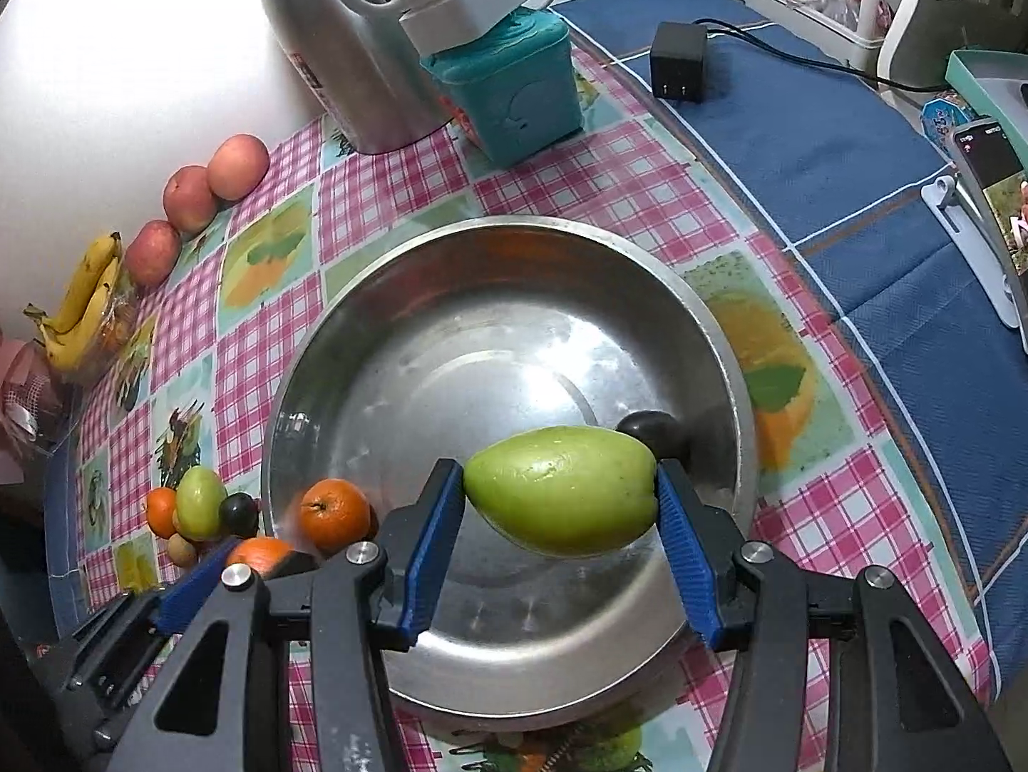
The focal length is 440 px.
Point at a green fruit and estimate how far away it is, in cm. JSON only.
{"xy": [557, 489], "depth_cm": 10.3}
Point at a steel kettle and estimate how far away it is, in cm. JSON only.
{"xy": [360, 64], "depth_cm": 24.2}
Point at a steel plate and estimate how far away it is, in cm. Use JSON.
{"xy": [490, 328], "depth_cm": 22.4}
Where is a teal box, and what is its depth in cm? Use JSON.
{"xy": [510, 83], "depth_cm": 21.3}
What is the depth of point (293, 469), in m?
0.197
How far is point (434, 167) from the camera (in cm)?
28.9
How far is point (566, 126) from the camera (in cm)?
26.2
